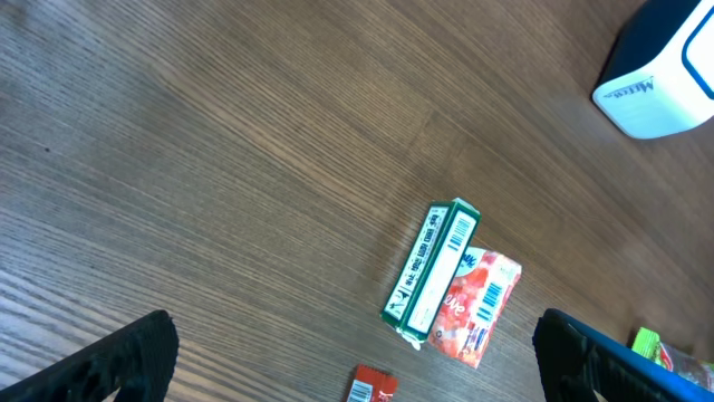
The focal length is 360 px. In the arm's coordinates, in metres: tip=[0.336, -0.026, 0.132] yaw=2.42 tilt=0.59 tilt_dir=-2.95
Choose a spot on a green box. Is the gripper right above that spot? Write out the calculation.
Green box: at (452, 218)
Spot straight below the gripper: (268, 253)
Gap right in the picture: about 0.116 m
Gap up in the picture: about 0.024 m
Picture right, in the arm's axes = (cos(yaw), sin(yaw)) = (cos(2.42), sin(2.42)) = (-0.751, 0.661)
Picture up, in the arm's axes = (-sin(yaw), cos(yaw)) = (-0.661, -0.751)
Move = gap right * picture right + gap up * picture up = 0.116 * (-0.751, 0.661) + 0.024 * (-0.661, -0.751) = (-0.103, 0.059) m
Goal = tip + move = (0.336, -0.026) + (-0.103, 0.059) = (0.233, 0.033) m
Length of the move = sqrt((-0.103)^2 + 0.059^2) = 0.119 m
Lined up (within 0.02 m)? 0.119 >= 0.02, so no
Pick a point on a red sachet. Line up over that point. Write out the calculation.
Red sachet: at (368, 383)
Spot straight below the gripper: (268, 253)
Gap right in the picture: about 0.070 m
Gap up in the picture: about -0.095 m
Picture right, in the arm's axes = (cos(yaw), sin(yaw)) = (cos(2.42), sin(2.42)) = (-0.751, 0.661)
Picture up, in the arm's axes = (-sin(yaw), cos(yaw)) = (-0.661, -0.751)
Move = gap right * picture right + gap up * picture up = 0.070 * (-0.751, 0.661) + (-0.095) * (-0.661, -0.751) = (0.010, 0.118) m
Goal = tip + move = (0.336, -0.026) + (0.010, 0.118) = (0.346, 0.092) m
Length of the move = sqrt(0.010^2 + 0.118^2) = 0.118 m
Lined up already (within 0.02 m)? 0.118 >= 0.02, so no
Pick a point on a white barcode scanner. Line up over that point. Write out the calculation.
White barcode scanner: at (653, 95)
Spot straight below the gripper: (268, 253)
Gap right in the picture: about 0.316 m
Gap up in the picture: about 0.128 m
Picture right, in the arm's axes = (cos(yaw), sin(yaw)) = (cos(2.42), sin(2.42)) = (-0.751, 0.661)
Picture up, in the arm's axes = (-sin(yaw), cos(yaw)) = (-0.661, -0.751)
Move = gap right * picture right + gap up * picture up = 0.316 * (-0.751, 0.661) + 0.128 * (-0.661, -0.751) = (-0.322, 0.113) m
Goal = tip + move = (0.336, -0.026) + (-0.322, 0.113) = (0.014, 0.087) m
Length of the move = sqrt((-0.322)^2 + 0.113^2) = 0.341 m
Lined up already (within 0.02 m)? 0.341 >= 0.02, so no
